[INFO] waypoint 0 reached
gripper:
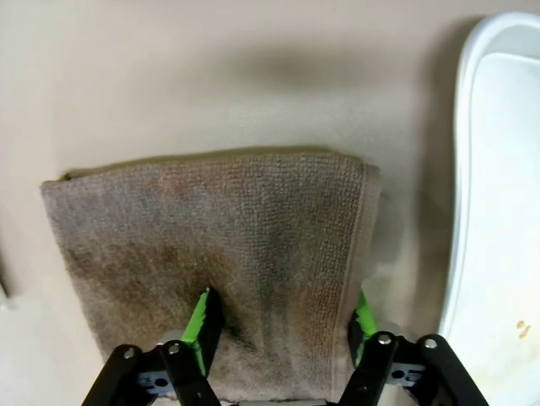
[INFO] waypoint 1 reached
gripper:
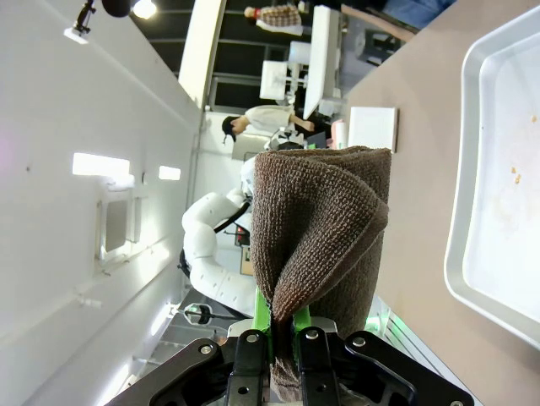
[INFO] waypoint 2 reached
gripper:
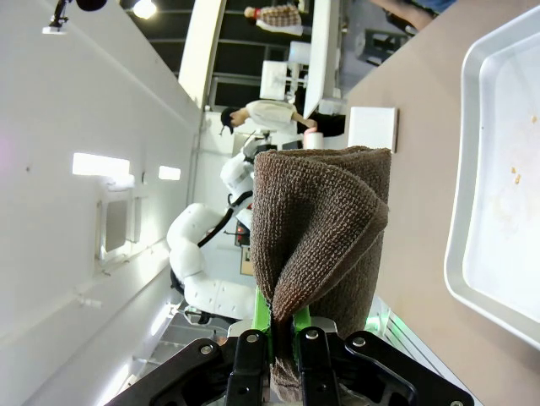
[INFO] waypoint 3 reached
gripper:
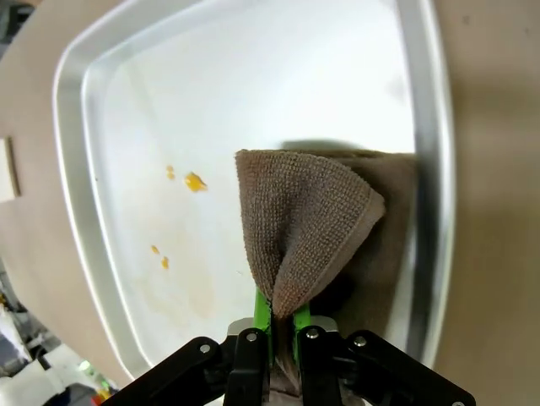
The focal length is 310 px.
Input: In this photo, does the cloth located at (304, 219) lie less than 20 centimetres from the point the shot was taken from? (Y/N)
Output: Y
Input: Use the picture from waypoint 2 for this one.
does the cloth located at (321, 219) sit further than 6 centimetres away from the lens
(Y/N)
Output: Y
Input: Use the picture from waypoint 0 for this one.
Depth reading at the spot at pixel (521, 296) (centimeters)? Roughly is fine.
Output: 14 centimetres
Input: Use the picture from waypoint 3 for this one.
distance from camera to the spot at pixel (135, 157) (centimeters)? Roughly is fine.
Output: 22 centimetres
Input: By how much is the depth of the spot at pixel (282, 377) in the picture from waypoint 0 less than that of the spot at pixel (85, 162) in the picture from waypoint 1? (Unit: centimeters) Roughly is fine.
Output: 209 centimetres
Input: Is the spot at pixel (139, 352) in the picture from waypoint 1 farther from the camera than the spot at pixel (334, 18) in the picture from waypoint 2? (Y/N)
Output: Y
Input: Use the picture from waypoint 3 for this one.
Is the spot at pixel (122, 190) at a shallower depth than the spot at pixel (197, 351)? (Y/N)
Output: N
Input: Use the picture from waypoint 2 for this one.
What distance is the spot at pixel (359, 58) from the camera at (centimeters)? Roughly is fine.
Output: 226 centimetres
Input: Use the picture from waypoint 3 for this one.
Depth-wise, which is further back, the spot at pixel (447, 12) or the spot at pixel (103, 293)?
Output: the spot at pixel (103, 293)
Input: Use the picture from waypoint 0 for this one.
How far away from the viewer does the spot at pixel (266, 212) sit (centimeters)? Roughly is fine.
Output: 11 centimetres
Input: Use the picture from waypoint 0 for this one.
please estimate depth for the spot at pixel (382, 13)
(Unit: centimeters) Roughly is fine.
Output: 11 centimetres
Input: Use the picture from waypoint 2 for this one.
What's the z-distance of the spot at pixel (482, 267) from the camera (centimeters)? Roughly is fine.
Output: 33 centimetres
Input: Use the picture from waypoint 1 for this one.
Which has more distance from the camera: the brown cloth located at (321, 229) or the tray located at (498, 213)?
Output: the tray
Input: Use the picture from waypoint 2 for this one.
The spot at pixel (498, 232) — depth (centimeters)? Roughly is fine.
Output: 31 centimetres
